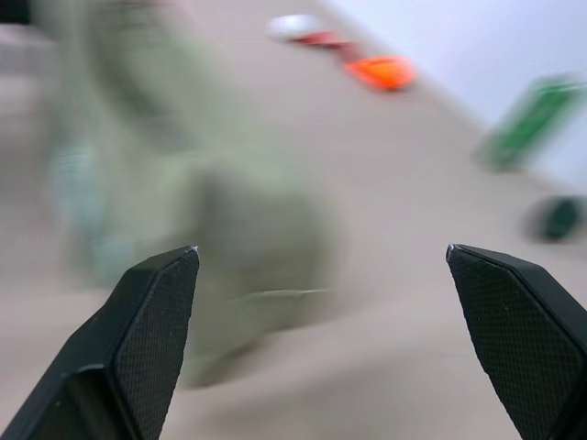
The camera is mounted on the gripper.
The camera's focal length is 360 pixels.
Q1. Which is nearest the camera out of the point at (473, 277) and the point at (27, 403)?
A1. point at (27, 403)

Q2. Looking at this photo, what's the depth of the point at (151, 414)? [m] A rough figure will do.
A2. 0.07

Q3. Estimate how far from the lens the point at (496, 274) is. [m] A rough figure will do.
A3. 0.08

